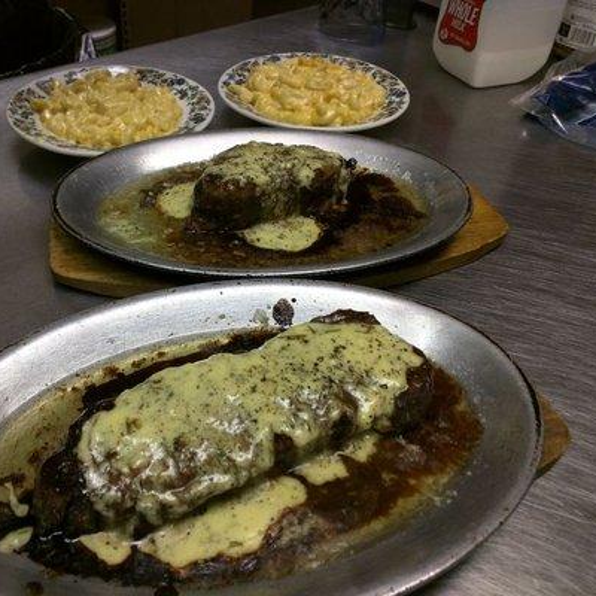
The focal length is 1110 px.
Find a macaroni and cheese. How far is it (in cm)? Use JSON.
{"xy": [312, 93], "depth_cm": 93.4}
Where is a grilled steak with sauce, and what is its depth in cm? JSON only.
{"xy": [230, 425], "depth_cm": 59.3}
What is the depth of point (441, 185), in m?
0.815
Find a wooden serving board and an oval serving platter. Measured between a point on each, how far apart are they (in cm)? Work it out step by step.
Wooden serving board: at (139, 277), depth ≈ 73.7 cm
Oval serving platter: at (204, 146), depth ≈ 86.9 cm
Gap in the image plane ≈ 11.2 cm
Depth gap = 86.9 - 73.7 = 13.2 cm
Total distance = √(gap in the image plane² + depth gap²) = √(11.2² + 13.2²) = 17.3 cm
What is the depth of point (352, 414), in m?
0.610
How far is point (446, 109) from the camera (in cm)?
99.9
